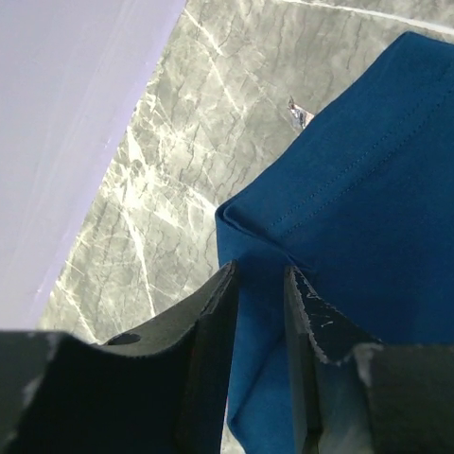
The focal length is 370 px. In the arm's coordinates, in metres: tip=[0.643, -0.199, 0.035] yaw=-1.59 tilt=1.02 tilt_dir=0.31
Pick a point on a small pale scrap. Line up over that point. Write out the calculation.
Small pale scrap: at (299, 113)
Spot straight below the gripper: (267, 272)
Gap right in the picture ≈ 0.013 m
Gap up in the picture ≈ 0.067 m
Picture right, in the arm's axes = (cos(yaw), sin(yaw)) = (cos(-1.59), sin(-1.59)) = (-0.019, -1.000)
Picture up, in the arm's axes = (-sin(yaw), cos(yaw)) = (1.000, -0.019)
Move = gap right · picture right + gap up · picture up = 0.013 · (-0.019, -1.000) + 0.067 · (1.000, -0.019) = (0.067, -0.014) m
Goal = tip + move = (0.643, -0.199) + (0.067, -0.014) = (0.710, -0.213) m
Length of the move = √(0.067² + (-0.014)²) = 0.068 m
Already lined up (within 0.02 m)? 0.068 ≥ 0.02, so no
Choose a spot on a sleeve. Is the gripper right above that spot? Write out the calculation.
Sleeve: at (419, 189)
Spot straight below the gripper: (267, 272)
Gap right in the picture ≈ 0.059 m
Gap up in the picture ≈ 0.031 m
Picture right, in the arm's axes = (cos(yaw), sin(yaw)) = (cos(-1.59), sin(-1.59)) = (-0.019, -1.000)
Picture up, in the arm's axes = (-sin(yaw), cos(yaw)) = (1.000, -0.019)
Move = gap right · picture right + gap up · picture up = 0.059 · (-0.019, -1.000) + 0.031 · (1.000, -0.019) = (0.030, -0.060) m
Goal = tip + move = (0.643, -0.199) + (0.030, -0.060) = (0.673, -0.259) m
Length of the move = √(0.030² + (-0.060)²) = 0.067 m
Lined up (within 0.02 m)? 0.067 ≥ 0.02, so no
